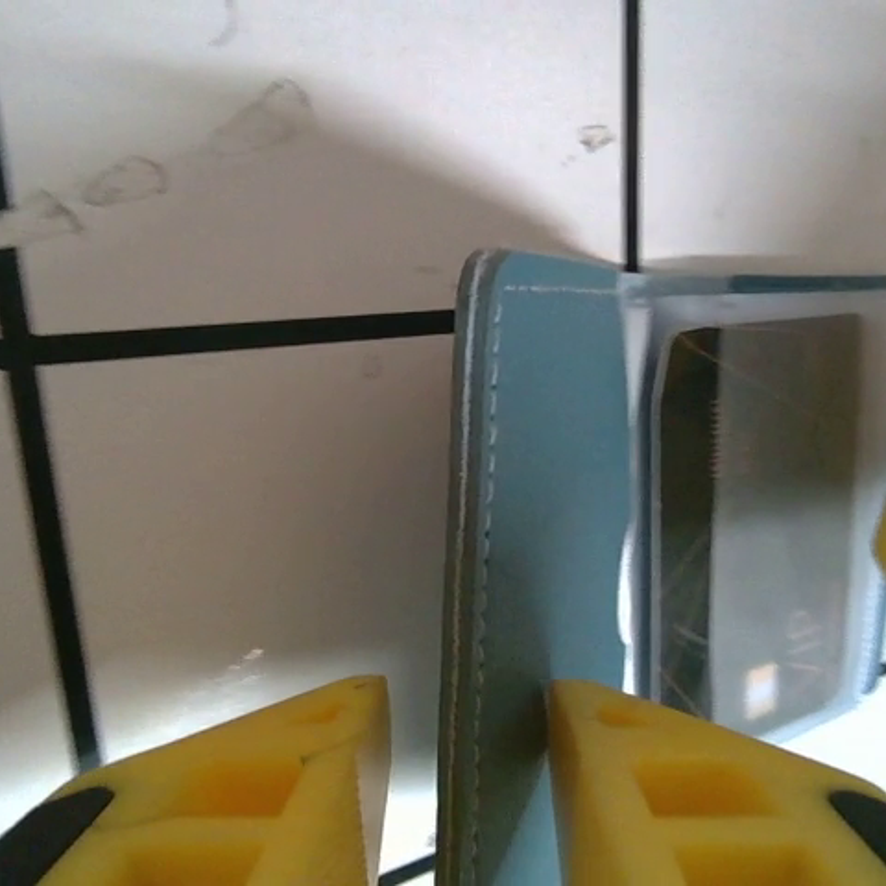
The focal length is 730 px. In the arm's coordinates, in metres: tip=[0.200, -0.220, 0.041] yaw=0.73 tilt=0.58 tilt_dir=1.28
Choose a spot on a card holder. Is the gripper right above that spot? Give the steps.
Card holder: pixel (545, 556)
Spot straight below the gripper: (468, 713)
Offset right in the image ≈ 0.012 m
Offset up in the image ≈ 0.019 m
Image right, in the arm's axes = (cos(yaw), sin(yaw)) = (cos(0.73), sin(0.73)) = (0.745, 0.667)
Image up, in the arm's axes = (-sin(yaw), cos(yaw)) = (-0.667, 0.745)
Move = offset right · image right + offset up · image up = 0.012 · (0.745, 0.667) + 0.019 · (-0.667, 0.745) = (-0.004, 0.022) m
Goal = tip + move = (0.200, -0.220) + (-0.004, 0.022) = (0.196, -0.198) m
Distance to move = √((-0.004)² + 0.022²) = 0.022 m
Lined up (within 0.02 m)? 0.022 ≥ 0.02, so no
